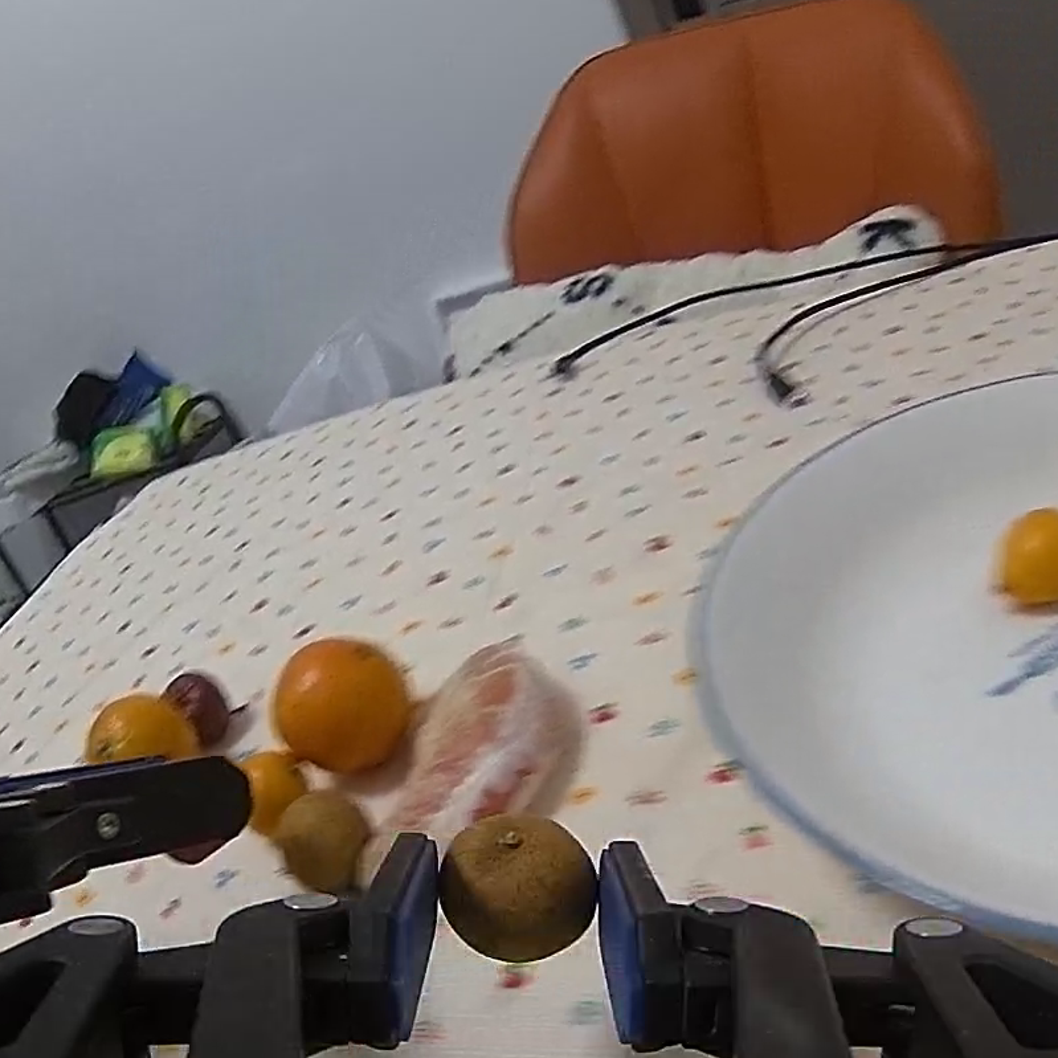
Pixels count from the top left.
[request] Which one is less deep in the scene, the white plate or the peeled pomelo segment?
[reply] The nearer one is the white plate.
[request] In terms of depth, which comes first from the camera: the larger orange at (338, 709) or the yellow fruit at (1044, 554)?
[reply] The yellow fruit is closer.
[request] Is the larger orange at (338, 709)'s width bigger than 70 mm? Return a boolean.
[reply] false
